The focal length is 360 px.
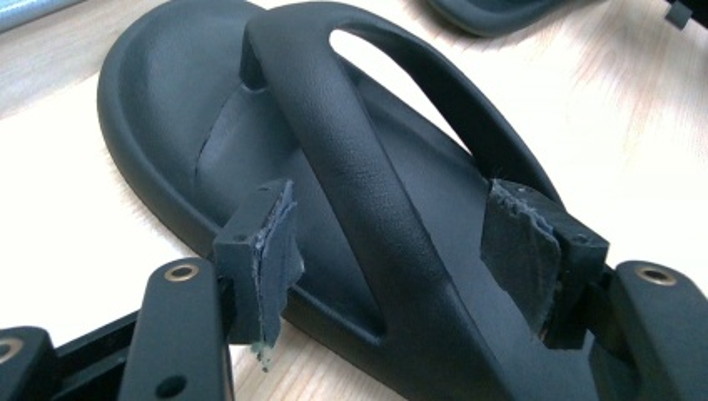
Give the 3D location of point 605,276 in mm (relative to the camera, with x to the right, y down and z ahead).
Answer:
(50, 15, 71)

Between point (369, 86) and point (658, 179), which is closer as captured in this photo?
point (369, 86)

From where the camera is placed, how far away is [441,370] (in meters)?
0.104

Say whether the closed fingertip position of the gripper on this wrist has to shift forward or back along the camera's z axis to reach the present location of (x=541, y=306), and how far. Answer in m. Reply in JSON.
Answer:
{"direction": "back", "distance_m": 0.034}

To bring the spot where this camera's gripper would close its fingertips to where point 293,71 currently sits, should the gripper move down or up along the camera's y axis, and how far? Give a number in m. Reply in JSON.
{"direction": "up", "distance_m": 0.044}

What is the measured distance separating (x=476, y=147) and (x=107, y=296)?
164mm

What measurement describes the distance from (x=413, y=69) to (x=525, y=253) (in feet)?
0.349

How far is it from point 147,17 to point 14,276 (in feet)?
0.382

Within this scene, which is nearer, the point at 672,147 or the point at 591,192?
the point at 591,192

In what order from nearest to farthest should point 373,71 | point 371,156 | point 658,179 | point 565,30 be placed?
point 371,156
point 373,71
point 658,179
point 565,30

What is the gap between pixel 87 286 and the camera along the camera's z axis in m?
0.127

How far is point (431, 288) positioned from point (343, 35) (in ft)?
0.567

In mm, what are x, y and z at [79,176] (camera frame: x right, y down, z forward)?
(-109, -10, 142)

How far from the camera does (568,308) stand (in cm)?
7.4

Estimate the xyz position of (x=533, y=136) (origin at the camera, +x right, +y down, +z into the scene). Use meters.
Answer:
(0.112, -0.040, 0.226)

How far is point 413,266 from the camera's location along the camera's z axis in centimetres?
10.4

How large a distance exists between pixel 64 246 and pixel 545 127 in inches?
10.14

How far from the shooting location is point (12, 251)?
125mm

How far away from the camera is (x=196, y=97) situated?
154 millimetres

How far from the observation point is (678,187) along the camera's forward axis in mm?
244

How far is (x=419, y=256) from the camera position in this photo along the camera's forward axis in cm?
10.4

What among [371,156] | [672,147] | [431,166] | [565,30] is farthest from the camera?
[565,30]

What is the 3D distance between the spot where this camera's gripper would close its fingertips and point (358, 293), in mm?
29

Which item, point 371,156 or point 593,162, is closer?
point 371,156

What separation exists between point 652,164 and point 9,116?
35.8 centimetres

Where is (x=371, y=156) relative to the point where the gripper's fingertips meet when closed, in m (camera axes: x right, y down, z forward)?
(-0.004, -0.016, 0.001)

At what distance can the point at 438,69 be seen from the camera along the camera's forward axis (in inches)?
6.34
